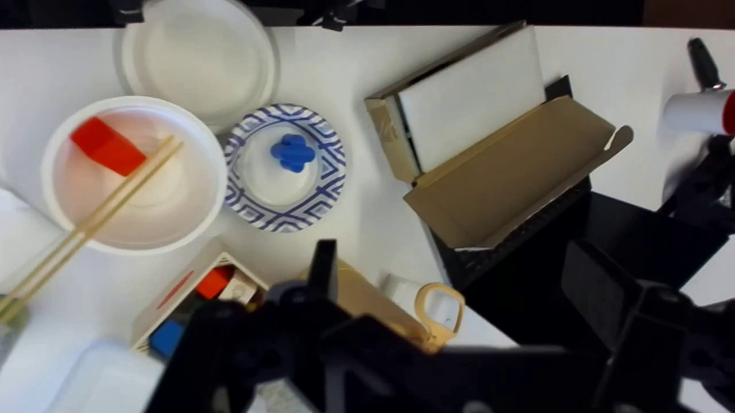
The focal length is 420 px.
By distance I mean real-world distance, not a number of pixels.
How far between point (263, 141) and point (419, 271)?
316 millimetres

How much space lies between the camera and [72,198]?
383 mm

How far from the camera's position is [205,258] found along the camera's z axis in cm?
47.5

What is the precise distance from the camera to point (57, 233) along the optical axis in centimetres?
42.0

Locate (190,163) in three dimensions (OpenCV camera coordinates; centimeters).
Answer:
(-18.9, -4.7, 44.3)

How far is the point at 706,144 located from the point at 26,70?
4.051 feet

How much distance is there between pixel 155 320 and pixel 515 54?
54.8cm

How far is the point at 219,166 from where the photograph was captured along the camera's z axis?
427mm

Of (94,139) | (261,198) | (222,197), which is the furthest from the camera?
(261,198)

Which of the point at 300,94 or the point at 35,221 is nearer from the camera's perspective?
the point at 35,221

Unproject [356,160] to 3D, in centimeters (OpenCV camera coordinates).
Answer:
(-1.9, -6.5, 56.9)

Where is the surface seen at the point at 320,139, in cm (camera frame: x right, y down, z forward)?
(-6.0, -8.2, 50.3)

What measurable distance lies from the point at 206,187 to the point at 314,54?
0.686 feet

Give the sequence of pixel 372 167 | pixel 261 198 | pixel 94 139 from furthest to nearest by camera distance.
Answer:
pixel 372 167 → pixel 261 198 → pixel 94 139

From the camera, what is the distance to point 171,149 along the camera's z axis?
0.431 meters

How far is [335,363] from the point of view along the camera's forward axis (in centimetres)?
9.3

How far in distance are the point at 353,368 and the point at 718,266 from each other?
1375 millimetres

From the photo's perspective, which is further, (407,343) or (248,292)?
(248,292)

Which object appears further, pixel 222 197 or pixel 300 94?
pixel 300 94

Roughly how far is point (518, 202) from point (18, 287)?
21.12 inches

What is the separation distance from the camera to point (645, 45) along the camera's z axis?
79.6 cm

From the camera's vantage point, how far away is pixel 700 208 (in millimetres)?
923

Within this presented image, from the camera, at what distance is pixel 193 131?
1.372ft
